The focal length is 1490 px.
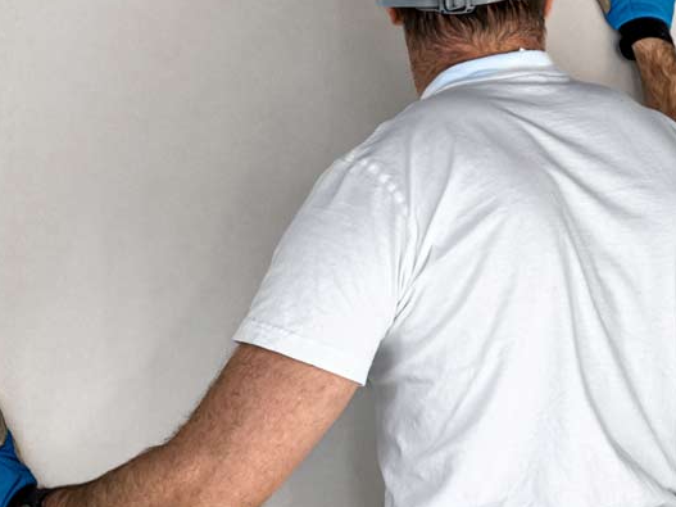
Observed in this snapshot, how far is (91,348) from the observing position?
1860 mm

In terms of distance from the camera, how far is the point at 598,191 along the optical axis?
1.61 m

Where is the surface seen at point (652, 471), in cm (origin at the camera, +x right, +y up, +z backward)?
(34, -24, -161)

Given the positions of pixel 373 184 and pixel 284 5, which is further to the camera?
pixel 284 5

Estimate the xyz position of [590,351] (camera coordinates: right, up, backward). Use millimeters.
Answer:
(267, -103, -1562)

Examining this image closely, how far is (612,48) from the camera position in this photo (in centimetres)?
224

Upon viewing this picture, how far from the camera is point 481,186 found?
152 centimetres

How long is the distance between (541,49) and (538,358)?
1.29ft

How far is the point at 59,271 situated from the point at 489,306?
1.98 feet

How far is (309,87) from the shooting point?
2.03m

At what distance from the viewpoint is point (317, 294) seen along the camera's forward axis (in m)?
1.44

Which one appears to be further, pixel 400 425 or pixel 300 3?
pixel 300 3

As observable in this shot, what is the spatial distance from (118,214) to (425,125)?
0.50m

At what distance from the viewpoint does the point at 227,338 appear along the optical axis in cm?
194

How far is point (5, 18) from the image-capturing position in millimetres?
1860

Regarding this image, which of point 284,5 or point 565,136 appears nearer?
point 565,136

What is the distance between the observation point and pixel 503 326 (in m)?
1.51

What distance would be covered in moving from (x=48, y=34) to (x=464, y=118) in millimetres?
596

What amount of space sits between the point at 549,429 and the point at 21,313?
0.68m

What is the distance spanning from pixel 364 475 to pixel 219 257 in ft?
1.18

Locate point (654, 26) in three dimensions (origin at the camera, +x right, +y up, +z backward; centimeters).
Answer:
(46, 33, -220)
